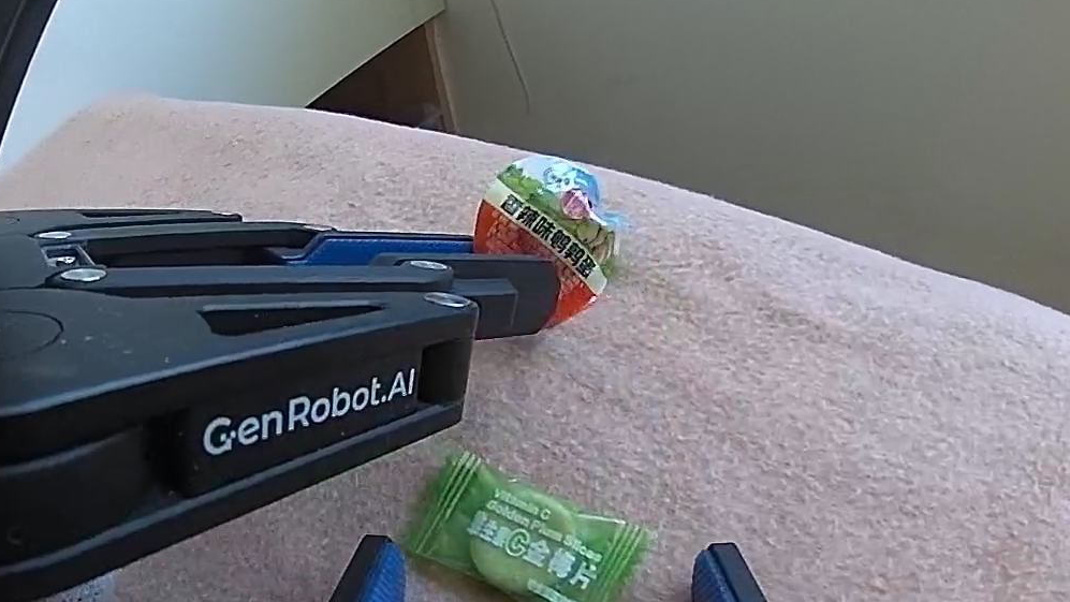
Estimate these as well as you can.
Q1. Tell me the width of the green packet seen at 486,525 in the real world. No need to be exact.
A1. 2 cm.

